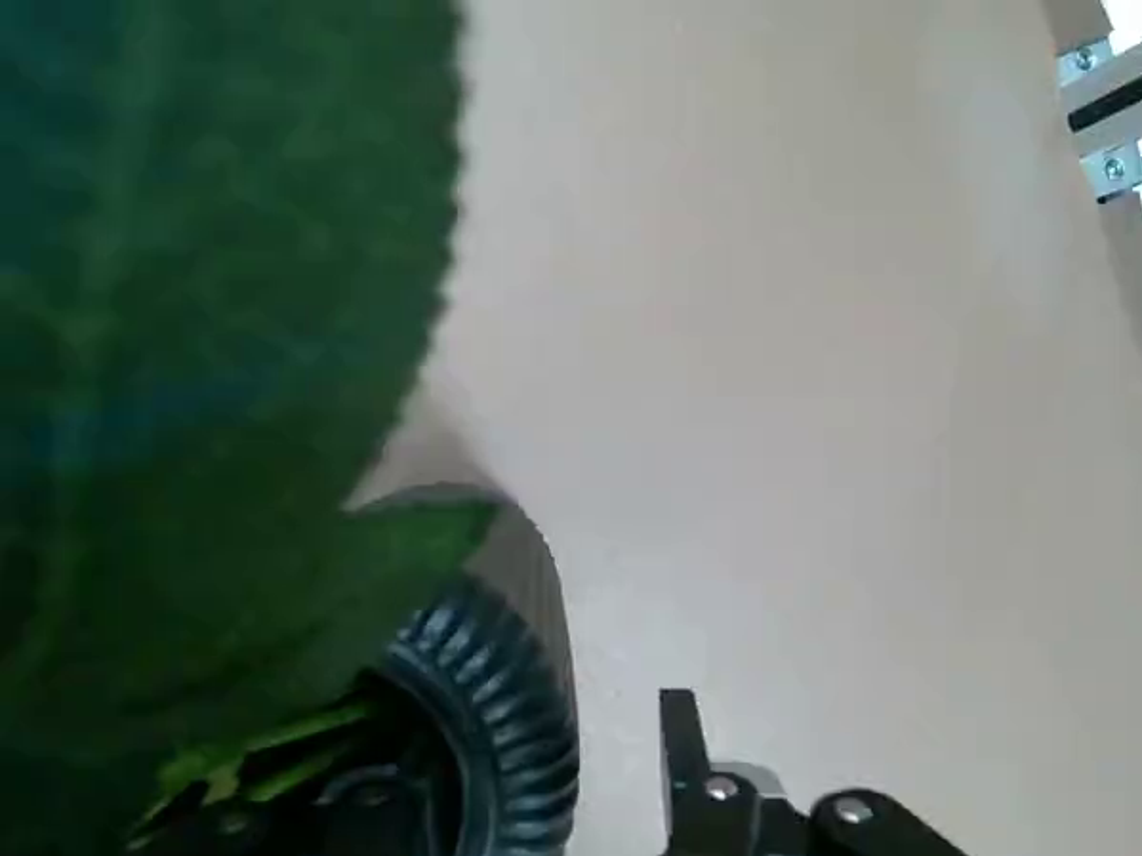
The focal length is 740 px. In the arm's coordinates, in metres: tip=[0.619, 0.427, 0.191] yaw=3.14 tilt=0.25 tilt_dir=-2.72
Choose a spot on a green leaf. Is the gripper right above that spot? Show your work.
Green leaf: at (210, 342)
Where the gripper would land: (572, 719)
Gap right in the picture ≈ -0.104 m
Gap up in the picture ≈ 0.096 m
Picture right, in the arm's axes = (cos(yaw), sin(yaw)) = (cos(3.14), sin(3.14)) = (-1.000, 0.002)
Picture up, in the arm's axes = (-sin(yaw), cos(yaw)) = (-0.002, -1.000)
Move = gap right × picture right + gap up × picture up = -0.104 × (-1.000, 0.002) + 0.096 × (-0.002, -1.000) = (0.104, -0.096) m
Target = tip + move = (0.619, 0.427) + (0.104, -0.096) = (0.723, 0.331) m
Distance to move = √(0.104² + (-0.096)²) = 0.142 m
Lined up (within 0.02 m)? 0.142 ≥ 0.02, so no
